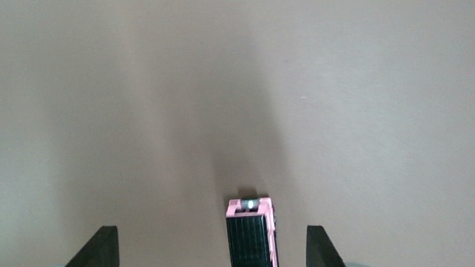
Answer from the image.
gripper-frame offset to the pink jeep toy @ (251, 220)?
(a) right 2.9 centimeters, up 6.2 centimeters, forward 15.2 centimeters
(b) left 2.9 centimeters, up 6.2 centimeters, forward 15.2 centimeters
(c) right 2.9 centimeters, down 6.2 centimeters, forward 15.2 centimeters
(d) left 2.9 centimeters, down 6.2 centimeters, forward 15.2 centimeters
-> c
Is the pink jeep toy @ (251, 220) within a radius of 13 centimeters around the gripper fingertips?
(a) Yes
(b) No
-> b
